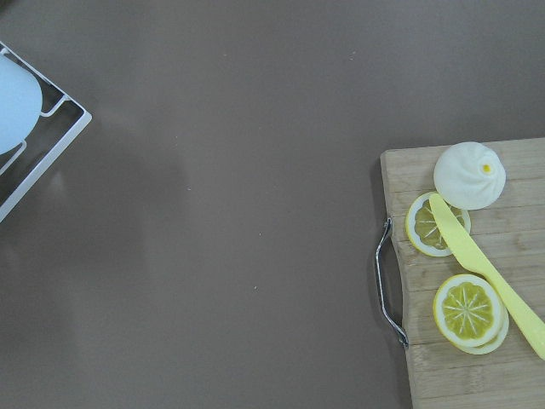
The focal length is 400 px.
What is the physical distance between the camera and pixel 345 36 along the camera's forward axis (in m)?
0.401

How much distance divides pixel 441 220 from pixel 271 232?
15.2 cm

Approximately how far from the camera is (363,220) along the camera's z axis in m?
0.371

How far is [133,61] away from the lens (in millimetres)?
389

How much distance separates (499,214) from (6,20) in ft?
1.678

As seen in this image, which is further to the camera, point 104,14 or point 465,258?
point 104,14

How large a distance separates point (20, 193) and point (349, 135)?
12.25 inches

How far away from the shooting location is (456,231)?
0.349 meters

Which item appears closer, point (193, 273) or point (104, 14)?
point (193, 273)

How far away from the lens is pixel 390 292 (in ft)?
1.187

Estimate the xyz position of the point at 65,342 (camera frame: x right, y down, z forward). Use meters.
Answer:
(-0.181, 0.118, 0.346)

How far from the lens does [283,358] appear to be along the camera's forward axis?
13.77 inches

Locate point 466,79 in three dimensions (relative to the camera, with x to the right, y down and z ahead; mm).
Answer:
(194, -128, 397)

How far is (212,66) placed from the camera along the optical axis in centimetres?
39.0

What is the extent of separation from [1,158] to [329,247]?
31.2 centimetres

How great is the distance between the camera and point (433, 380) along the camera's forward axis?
337mm

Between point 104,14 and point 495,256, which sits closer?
point 495,256

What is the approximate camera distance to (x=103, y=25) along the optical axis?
1.291ft

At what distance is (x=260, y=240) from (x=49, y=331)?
7.91 inches

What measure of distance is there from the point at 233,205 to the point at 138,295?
0.383 feet

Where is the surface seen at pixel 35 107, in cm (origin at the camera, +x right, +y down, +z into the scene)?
(-17.2, -7.2, 28.6)
